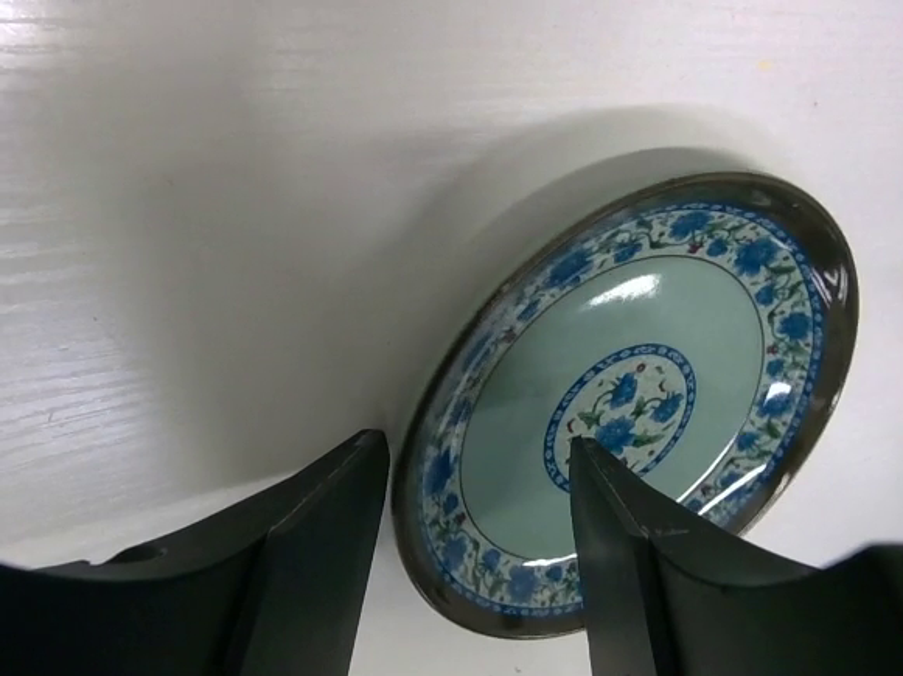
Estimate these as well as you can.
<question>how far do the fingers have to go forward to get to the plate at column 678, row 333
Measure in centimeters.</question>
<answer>4.0 centimeters</answer>
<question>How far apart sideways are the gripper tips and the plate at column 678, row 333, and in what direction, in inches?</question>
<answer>2.3 inches right</answer>
